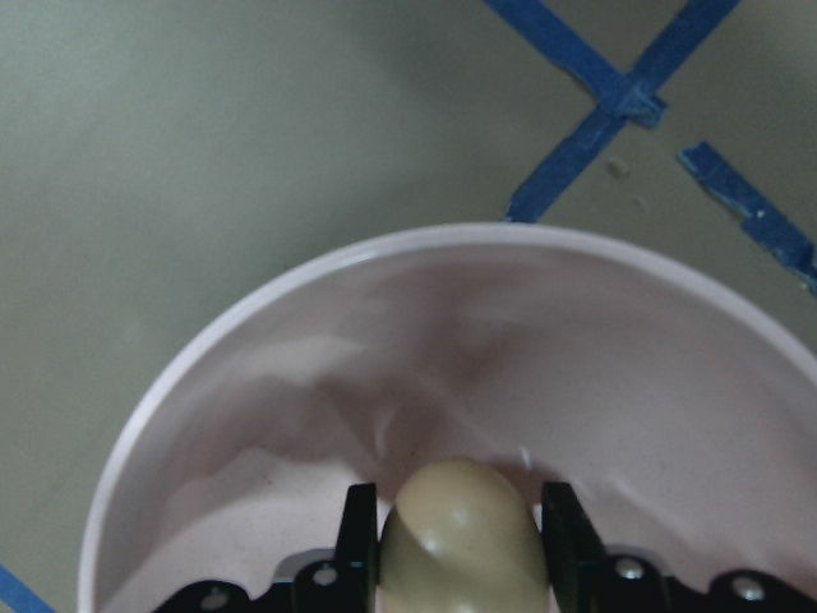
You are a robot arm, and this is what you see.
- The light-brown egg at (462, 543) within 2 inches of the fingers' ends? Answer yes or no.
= Yes.
